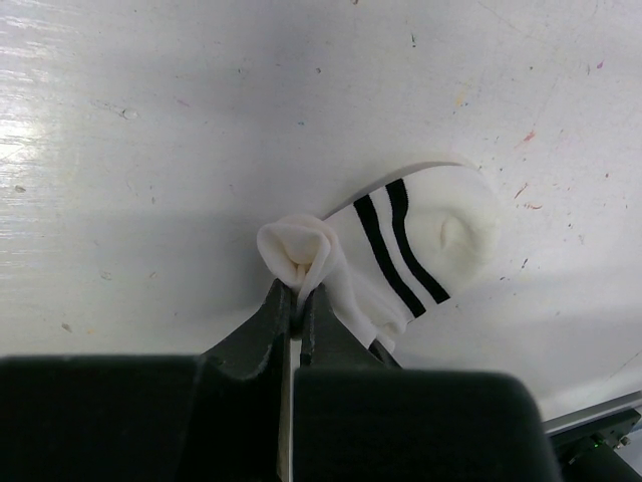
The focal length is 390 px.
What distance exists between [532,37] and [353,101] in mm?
78

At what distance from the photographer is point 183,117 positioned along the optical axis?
0.116 meters

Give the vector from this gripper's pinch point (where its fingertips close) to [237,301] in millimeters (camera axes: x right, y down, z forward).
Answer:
(-27, 6, 7)

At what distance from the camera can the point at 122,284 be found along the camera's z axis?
5.29 inches

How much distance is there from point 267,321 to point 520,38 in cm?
14.0

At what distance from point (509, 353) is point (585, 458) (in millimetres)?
236

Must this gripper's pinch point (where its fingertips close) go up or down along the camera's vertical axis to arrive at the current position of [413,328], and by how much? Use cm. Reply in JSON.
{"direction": "down", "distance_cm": 2.8}

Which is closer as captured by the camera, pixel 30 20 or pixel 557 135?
pixel 30 20

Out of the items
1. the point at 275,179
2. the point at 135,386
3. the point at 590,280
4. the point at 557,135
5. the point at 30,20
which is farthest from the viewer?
the point at 590,280

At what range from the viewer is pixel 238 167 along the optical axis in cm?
13.0

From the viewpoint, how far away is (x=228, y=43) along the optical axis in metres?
0.111

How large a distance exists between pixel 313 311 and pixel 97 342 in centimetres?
8.8

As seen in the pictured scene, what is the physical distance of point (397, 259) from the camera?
0.174 metres

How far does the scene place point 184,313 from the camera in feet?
0.492

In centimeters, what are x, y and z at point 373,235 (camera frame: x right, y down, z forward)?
(2.2, -0.3, 16.3)

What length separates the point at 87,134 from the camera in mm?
108

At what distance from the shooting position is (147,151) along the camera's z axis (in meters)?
0.117

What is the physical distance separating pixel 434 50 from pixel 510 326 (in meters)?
0.184

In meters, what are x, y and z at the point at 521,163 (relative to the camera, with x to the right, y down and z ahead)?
(0.093, -0.037, 0.180)

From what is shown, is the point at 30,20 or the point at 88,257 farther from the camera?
the point at 88,257

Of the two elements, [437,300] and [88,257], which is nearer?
[88,257]

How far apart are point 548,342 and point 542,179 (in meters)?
0.150

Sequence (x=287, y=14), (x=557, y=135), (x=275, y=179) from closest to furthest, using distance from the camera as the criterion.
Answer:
(x=287, y=14) → (x=275, y=179) → (x=557, y=135)

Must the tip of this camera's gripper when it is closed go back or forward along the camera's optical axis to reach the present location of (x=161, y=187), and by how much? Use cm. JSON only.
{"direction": "back", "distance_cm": 2.6}

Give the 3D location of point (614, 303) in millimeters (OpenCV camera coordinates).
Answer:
(223, 46, 294)

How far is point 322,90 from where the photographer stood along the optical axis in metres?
0.128

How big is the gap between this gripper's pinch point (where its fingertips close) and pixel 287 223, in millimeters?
26
